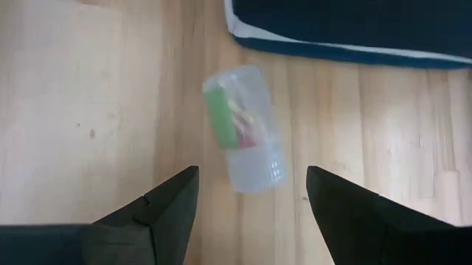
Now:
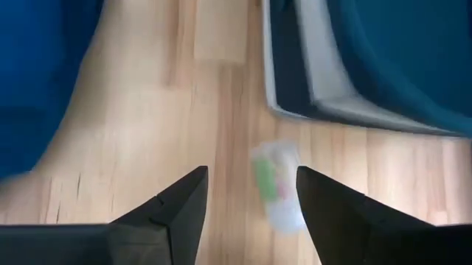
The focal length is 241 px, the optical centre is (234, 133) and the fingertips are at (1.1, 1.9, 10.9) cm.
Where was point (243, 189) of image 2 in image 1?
[198, 146]
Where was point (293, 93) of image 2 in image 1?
out of view
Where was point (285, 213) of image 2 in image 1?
[255, 166]
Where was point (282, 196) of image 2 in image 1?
[247, 141]
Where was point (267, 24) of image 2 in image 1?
out of view
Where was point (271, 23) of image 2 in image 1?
out of view
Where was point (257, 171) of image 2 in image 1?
[211, 106]
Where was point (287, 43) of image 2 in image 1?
out of view
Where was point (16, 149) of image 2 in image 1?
out of view
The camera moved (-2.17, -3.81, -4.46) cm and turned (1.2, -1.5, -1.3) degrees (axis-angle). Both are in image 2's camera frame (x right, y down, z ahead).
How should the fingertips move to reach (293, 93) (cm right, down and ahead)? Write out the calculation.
In image 1: out of view, so can't triangulate
Depth ~ 13.6 cm
Right of the camera = (x - centre x) * depth / focal length = (293 - 234) * 13.6 / 241 = 3.3 cm
Down from the camera = (y - centre y) * depth / focal length = (93 - 133) * 13.6 / 241 = -2.3 cm
Offset = (right, down, depth) - fingertips = (3.3, -2.3, 13.6) - (1.1, 1.9, 10.9) = (2.2, -4.2, 2.7) cm
Would closing now pinch that exact spot? no
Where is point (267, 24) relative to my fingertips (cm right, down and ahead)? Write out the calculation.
In image 1: out of view, so can't triangulate
Depth ~ 17.2 cm
Right of the camera = (x - centre x) * depth / focal length = (267 - 234) * 17.2 / 241 = 2.4 cm
Down from the camera = (y - centre y) * depth / focal length = (24 - 133) * 17.2 / 241 = -7.8 cm
Offset = (right, down, depth) - fingertips = (2.4, -7.8, 17.2) - (1.1, 1.9, 10.9) = (1.3, -9.7, 6.3) cm
Would closing now pinch that exact spot? no
